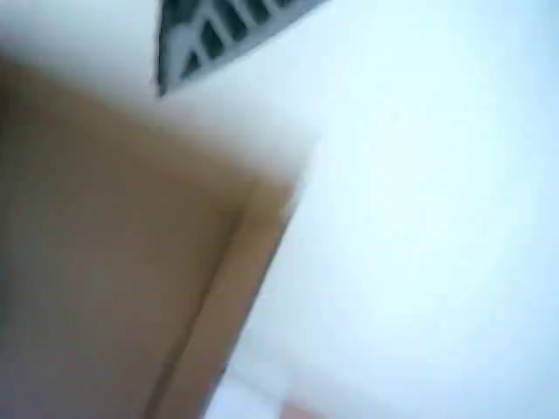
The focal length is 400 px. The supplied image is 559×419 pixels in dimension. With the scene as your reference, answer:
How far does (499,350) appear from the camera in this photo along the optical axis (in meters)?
0.22

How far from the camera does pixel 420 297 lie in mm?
231

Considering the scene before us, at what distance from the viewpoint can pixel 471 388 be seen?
22.0cm

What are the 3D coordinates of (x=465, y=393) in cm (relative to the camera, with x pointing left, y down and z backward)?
(-10.5, 10.5, -21.9)

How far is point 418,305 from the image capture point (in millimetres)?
231

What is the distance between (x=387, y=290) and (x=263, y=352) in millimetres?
81

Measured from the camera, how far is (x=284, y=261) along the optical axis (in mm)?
240

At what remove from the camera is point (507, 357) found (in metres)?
0.22

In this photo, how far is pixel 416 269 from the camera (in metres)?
0.23

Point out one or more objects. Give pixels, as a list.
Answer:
- box (113,261)

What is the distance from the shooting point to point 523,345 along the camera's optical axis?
0.22 m

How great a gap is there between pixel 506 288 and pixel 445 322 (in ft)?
0.13

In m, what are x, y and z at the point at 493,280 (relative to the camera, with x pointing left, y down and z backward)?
(-0.127, 0.045, -0.231)

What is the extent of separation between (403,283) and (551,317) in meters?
0.08

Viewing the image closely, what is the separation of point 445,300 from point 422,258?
0.087 ft
